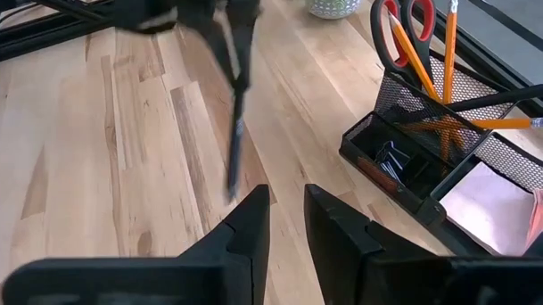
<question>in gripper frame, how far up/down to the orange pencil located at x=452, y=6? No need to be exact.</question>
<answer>You'd move 3 in up.</answer>
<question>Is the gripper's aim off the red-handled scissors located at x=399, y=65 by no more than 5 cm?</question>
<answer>no</answer>
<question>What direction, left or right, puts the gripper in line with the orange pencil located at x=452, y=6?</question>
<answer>For the orange pencil located at x=452, y=6, it's right.</answer>
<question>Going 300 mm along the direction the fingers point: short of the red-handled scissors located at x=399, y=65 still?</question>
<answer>no</answer>
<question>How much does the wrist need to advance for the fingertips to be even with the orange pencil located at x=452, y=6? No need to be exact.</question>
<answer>It's 7 in.</answer>
